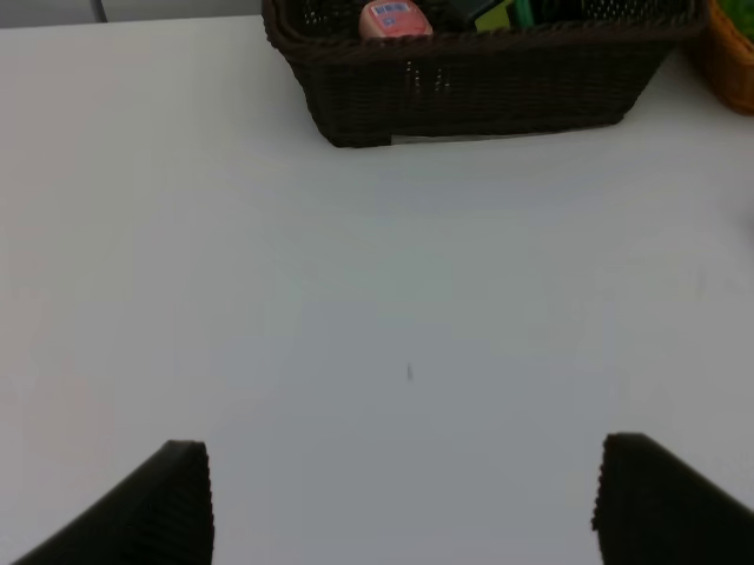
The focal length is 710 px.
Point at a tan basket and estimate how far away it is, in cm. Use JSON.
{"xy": [733, 60], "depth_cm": 54.7}
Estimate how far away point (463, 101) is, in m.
0.519
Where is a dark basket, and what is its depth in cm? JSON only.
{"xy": [471, 88], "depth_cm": 50.7}
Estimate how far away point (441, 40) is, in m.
0.461
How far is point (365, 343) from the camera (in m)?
0.445
